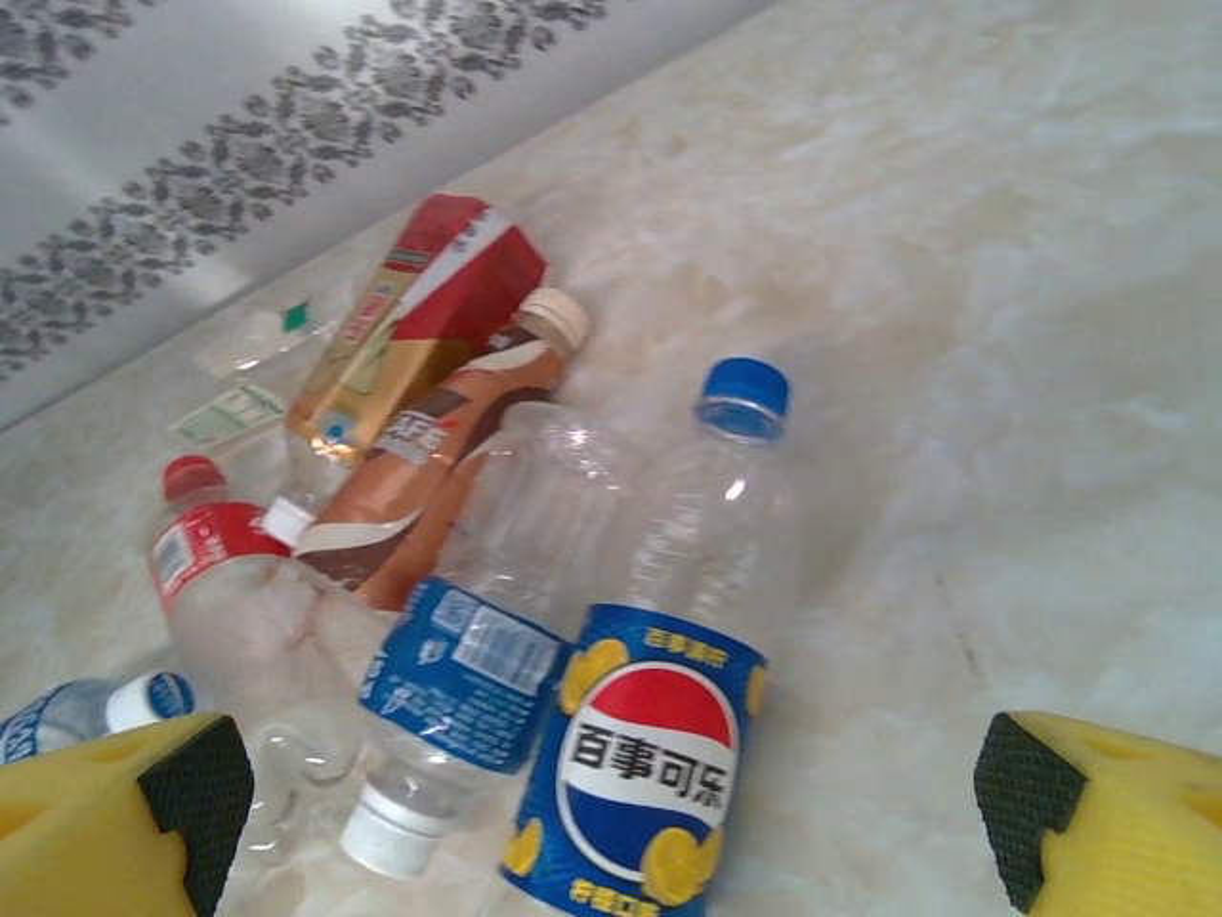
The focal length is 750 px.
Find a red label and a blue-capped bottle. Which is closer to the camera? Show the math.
Red label: at (214, 533), depth ≈ 33.8 cm
Blue-capped bottle: at (638, 765), depth ≈ 19.1 cm
Compare the depths: 19.1 < 33.8
Answer: blue-capped bottle
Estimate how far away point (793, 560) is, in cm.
25.2
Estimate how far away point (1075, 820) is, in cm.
7.6
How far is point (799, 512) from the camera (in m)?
0.267
